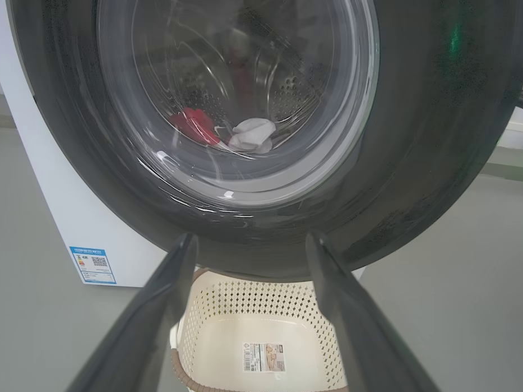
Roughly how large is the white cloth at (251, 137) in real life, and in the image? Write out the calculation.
Actual size: about 6.3 cm
Edges: (250, 152), (253, 118)
Size in the image = sqrt((253 - 250)^2 + (152 - 118)^2) = 34 px
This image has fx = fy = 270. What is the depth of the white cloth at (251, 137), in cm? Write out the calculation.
Depth = focal length * actual size / size in the image = 270 * 6.3 / 34 = 50.0 cm
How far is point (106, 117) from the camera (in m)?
0.36
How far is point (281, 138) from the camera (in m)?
0.46
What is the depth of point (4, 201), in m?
0.85
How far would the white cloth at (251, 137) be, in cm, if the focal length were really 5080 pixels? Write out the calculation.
Depth = focal length * actual size / size in the image = 5080 * 6.3 / 34 = 941.3 cm
